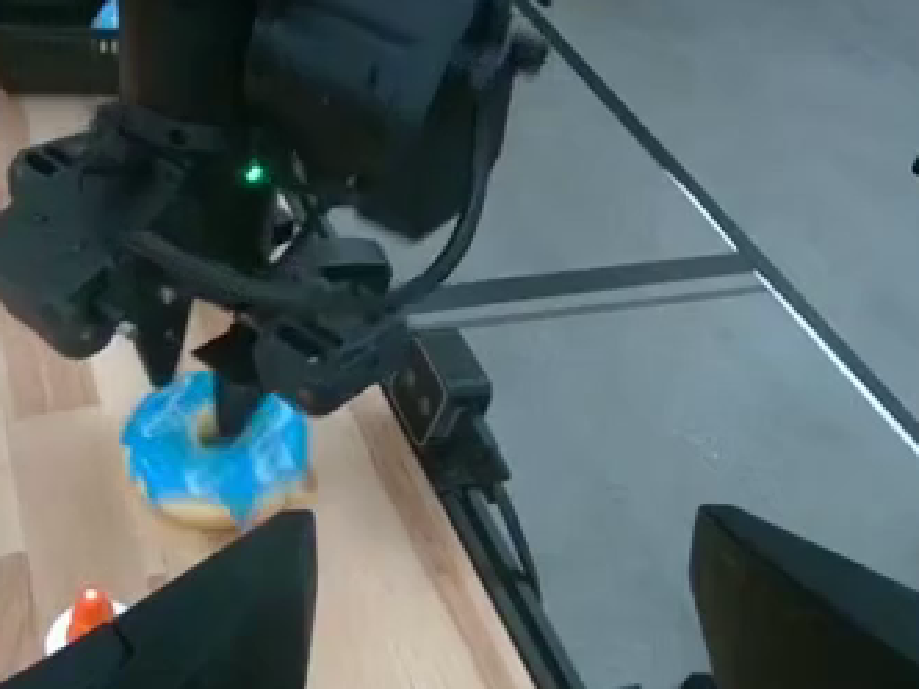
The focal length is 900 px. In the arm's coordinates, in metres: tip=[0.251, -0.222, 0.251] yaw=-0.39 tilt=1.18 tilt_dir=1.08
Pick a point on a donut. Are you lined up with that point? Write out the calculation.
Donut: pixel (217, 488)
Where the gripper would land if lowered vertically: below the picture
Offset right in the picture ≈ -0.057 m
Offset up in the picture ≈ 0.189 m
Picture right, in the arm's axes = (cos(yaw), sin(yaw)) = (cos(-0.39), sin(-0.39)) = (0.925, -0.380)
Picture up, in the arm's axes = (-sin(yaw), cos(yaw)) = (0.380, 0.925)
Move = offset right × picture right + offset up × picture up = -0.057 × (0.925, -0.380) + 0.189 × (0.380, 0.925) = (0.019, 0.196) m
New position = tip + move = (0.251, -0.222) + (0.019, 0.196) = (0.270, -0.026) m
Length of the move = √(0.019² + 0.196²) = 0.197 m
Lined up (within 0.02 m)? 0.197 ≥ 0.02, so no
